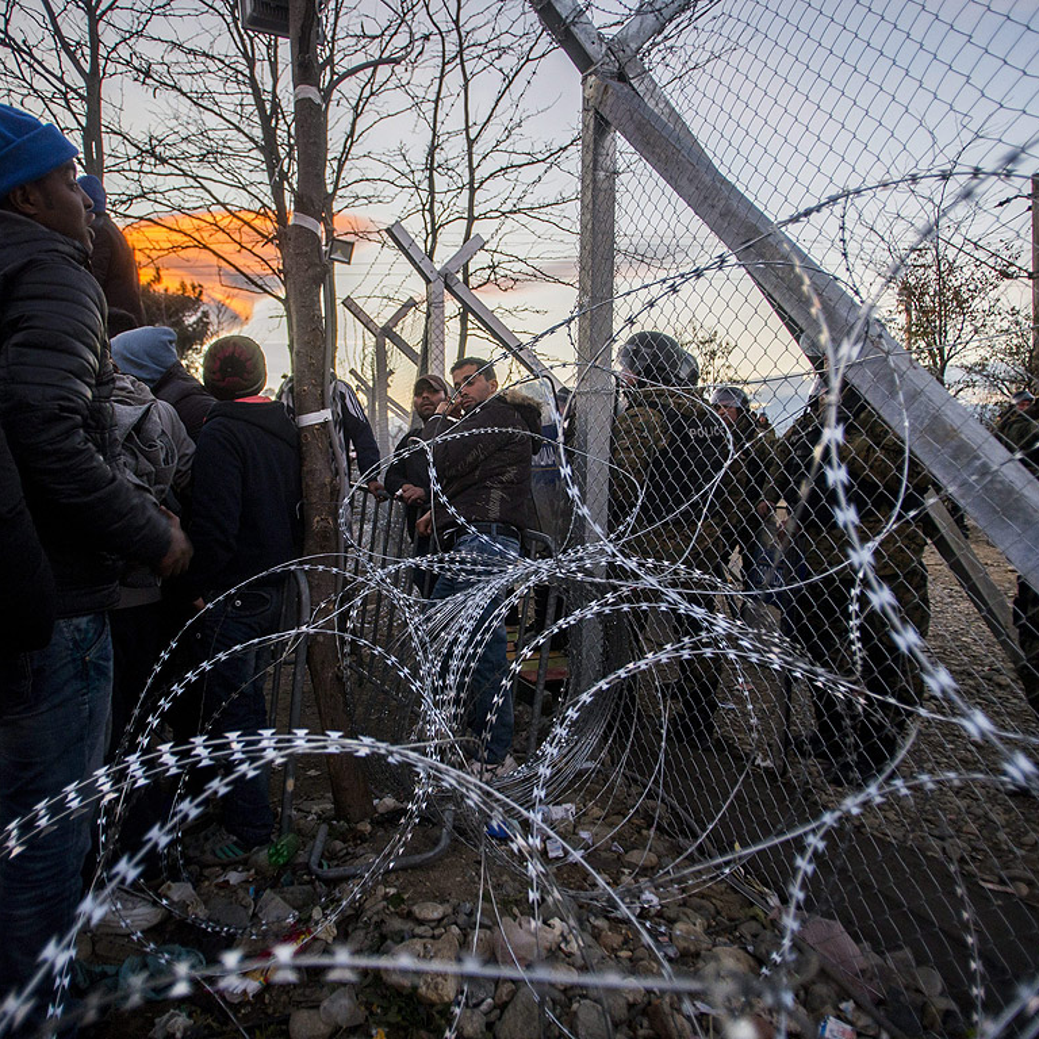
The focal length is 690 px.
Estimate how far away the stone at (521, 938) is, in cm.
242.6
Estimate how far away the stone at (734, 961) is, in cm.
239.1
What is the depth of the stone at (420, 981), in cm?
223.2
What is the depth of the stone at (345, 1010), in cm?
213.1
